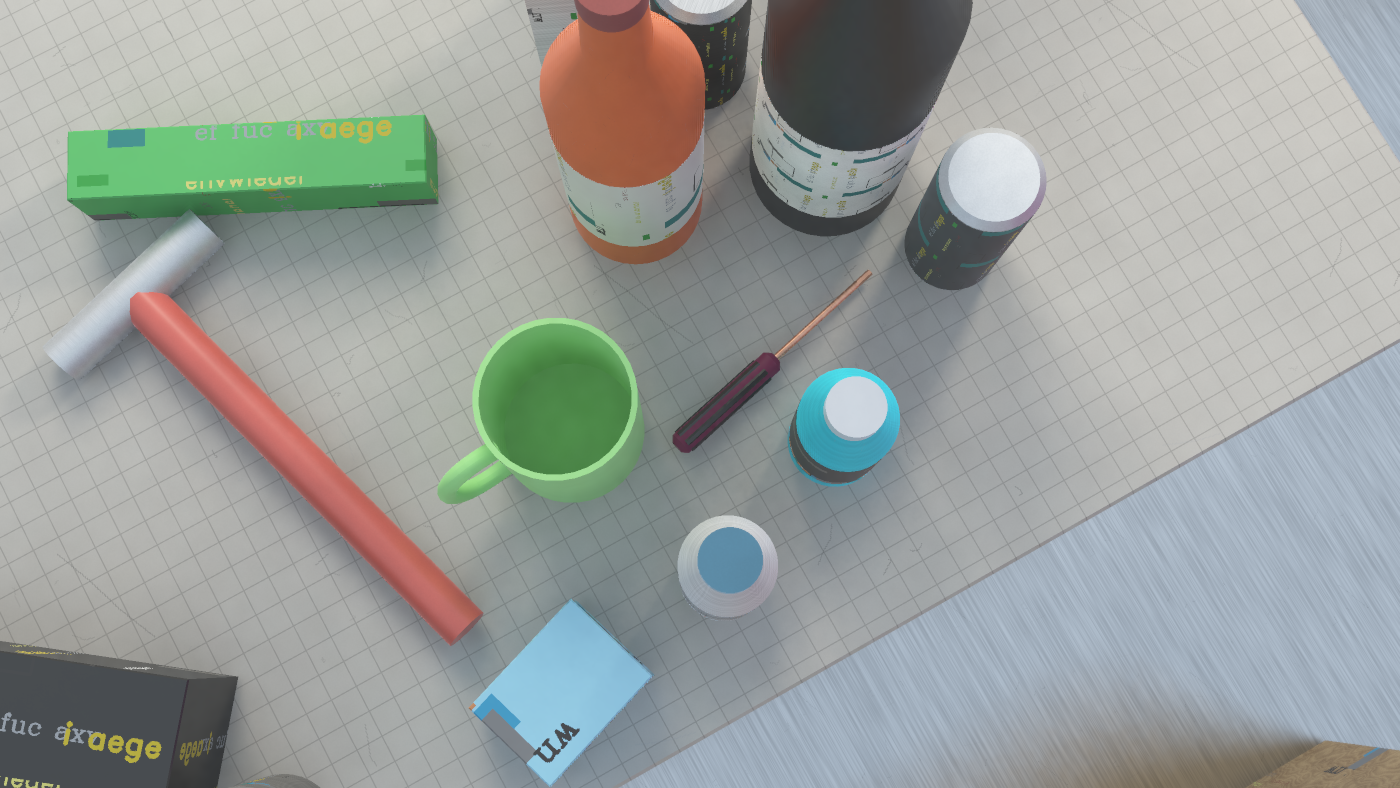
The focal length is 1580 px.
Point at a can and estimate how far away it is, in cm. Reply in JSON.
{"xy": [974, 207], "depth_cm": 76.8}
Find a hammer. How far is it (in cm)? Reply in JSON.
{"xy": [252, 414], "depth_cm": 85.9}
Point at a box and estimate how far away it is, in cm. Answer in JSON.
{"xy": [253, 167], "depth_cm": 86.4}
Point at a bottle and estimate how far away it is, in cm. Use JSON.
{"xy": [843, 427], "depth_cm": 76.2}
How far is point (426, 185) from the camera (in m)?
0.87
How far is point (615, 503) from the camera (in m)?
0.88
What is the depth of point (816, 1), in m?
0.65
